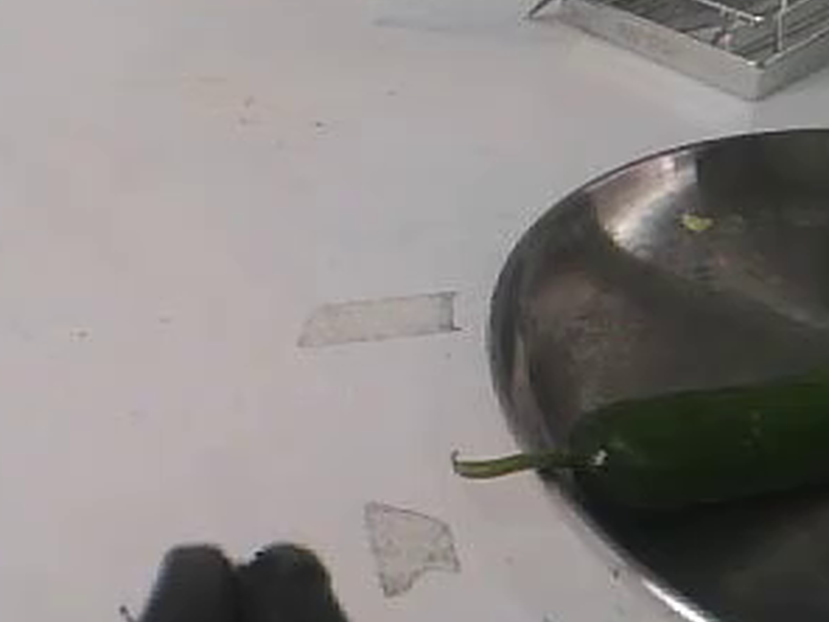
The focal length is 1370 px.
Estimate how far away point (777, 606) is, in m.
0.321
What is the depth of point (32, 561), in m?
0.342
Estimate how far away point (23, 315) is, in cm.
43.0
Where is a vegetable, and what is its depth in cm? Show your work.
Location: (704, 446)
Edge pixels: (701, 389), (725, 499)
Apparent span = √((725 − 701)² + (499 − 389)²) = 113 px
Real span ≈ 2.8 cm
Distance from the camera = focal length × real span ÷ apparent span = 1370 × 2.8 ÷ 113 = 33.9 cm
